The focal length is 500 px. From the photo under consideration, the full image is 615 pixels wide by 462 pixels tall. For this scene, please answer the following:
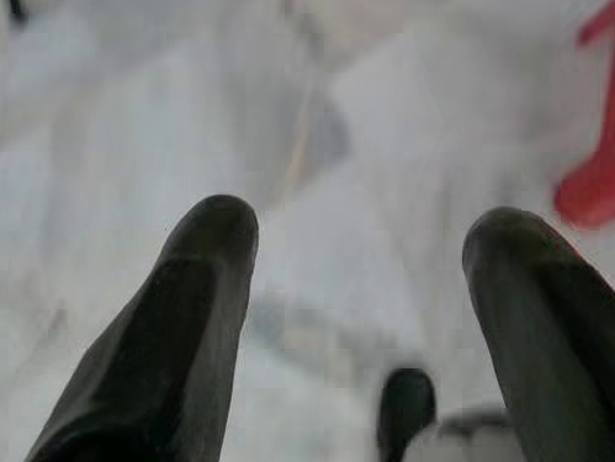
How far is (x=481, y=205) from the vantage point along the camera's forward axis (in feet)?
2.31

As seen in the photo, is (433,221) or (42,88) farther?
(42,88)

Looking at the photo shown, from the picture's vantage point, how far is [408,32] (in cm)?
79.9

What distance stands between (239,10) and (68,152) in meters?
0.36

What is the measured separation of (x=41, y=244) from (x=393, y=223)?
524mm

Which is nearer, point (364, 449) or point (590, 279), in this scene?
point (590, 279)

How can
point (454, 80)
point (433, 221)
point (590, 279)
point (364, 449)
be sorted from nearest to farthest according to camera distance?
point (590, 279)
point (364, 449)
point (433, 221)
point (454, 80)

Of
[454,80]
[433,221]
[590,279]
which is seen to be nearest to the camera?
[590,279]

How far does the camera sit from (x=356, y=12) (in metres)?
0.81

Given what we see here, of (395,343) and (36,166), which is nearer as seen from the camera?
(395,343)

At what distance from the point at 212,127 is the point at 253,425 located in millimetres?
443

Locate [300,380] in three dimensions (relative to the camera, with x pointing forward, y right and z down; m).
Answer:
(0.661, -0.009, 0.195)

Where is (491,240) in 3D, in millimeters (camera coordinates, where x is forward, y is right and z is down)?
(93, 35, 2)

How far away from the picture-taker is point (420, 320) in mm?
665

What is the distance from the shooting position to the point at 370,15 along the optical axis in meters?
0.81

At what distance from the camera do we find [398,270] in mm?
684

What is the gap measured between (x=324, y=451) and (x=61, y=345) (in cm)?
38.9

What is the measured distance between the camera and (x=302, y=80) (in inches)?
31.05

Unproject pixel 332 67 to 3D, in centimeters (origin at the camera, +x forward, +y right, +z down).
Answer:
(79.1, 3.9, -26.3)

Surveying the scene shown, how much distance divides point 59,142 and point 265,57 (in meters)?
0.36

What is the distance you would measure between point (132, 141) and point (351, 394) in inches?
20.25

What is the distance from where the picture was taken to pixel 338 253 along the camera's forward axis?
69.8 centimetres

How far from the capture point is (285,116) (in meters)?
0.77
